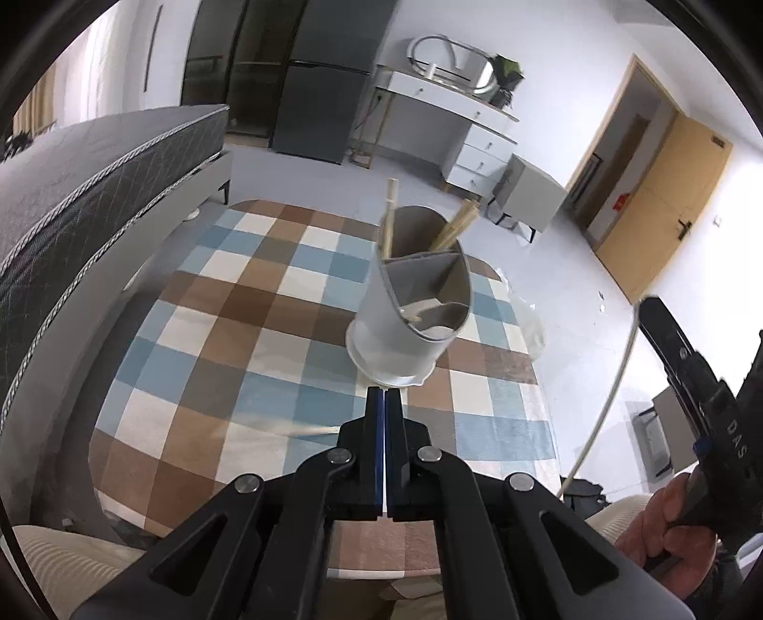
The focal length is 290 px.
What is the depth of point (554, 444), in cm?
36.6
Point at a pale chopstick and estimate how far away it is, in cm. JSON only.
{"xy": [387, 231], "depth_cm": 26.5}
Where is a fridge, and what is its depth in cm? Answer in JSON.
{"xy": [305, 123], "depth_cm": 144.7}
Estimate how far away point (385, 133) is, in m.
1.949
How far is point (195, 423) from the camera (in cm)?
24.7
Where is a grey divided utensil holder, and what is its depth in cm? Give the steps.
Position in the image: (433, 278)
Endpoints: (366, 284), (468, 315)
Apparent size = √((468 - 366)² + (315 - 284)²) = 107 px
True size ≈ 11.3 cm
Depth = focal length · true size / apparent size = 290 · 11.3 / 107 = 30.6 cm
